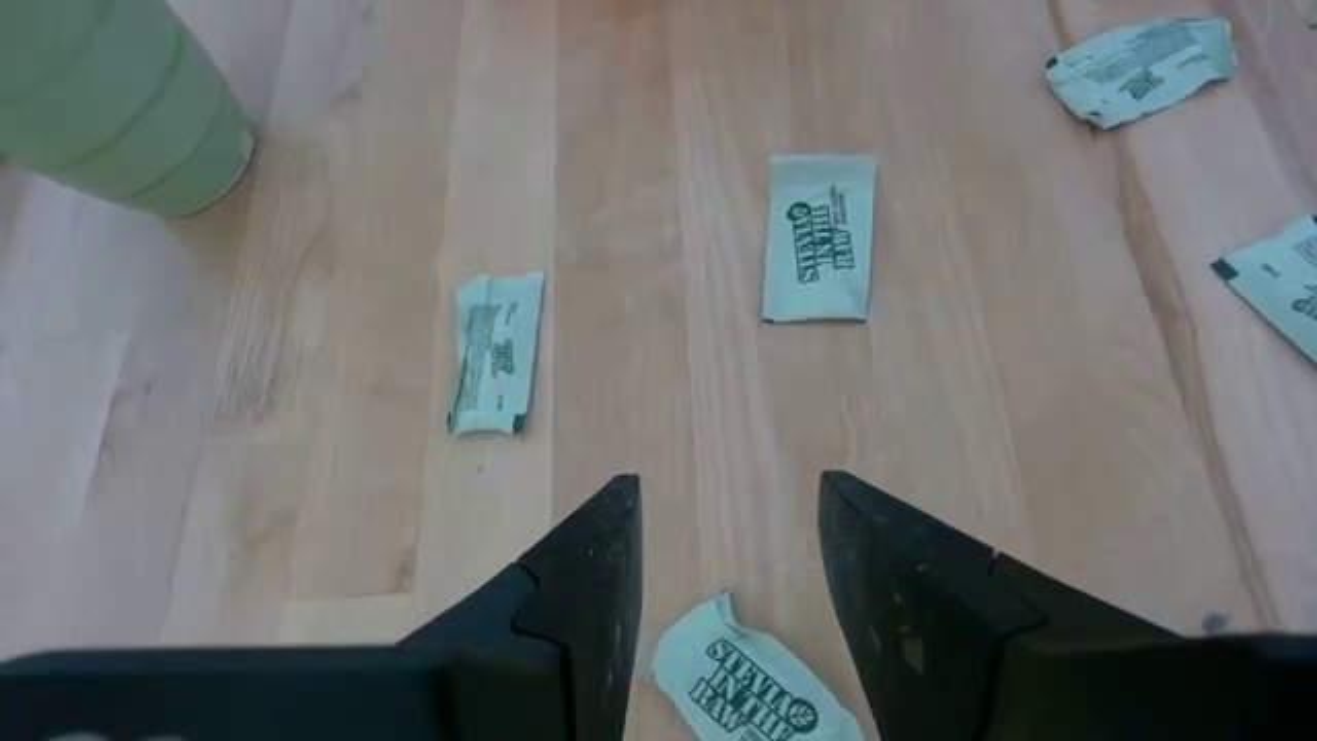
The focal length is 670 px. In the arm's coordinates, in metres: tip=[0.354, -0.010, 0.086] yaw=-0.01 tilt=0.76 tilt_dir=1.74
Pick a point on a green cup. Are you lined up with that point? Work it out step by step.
Green cup: pixel (126, 124)
Where the gripper would land if lowered vertically: (755, 564)
Offset right in the image ≈ -0.215 m
Offset up in the image ≈ 0.153 m
Image right, in the arm's axes = (cos(yaw), sin(yaw)) = (cos(-0.01), sin(-0.01)) = (1.000, -0.010)
Image up, in the arm's axes = (-sin(yaw), cos(yaw)) = (0.010, 1.000)
Move = offset right * image right + offset up * image up = -0.215 * (1.000, -0.010) + 0.153 * (0.010, 1.000) = (-0.213, 0.155) m
Target = tip + move = (0.354, -0.010) + (-0.213, 0.155) = (0.141, 0.145) m
Distance to move = sqrt((-0.213)^2 + 0.155^2) = 0.263 m
Lined up (within 0.02 m)? 0.263 >= 0.02, so no
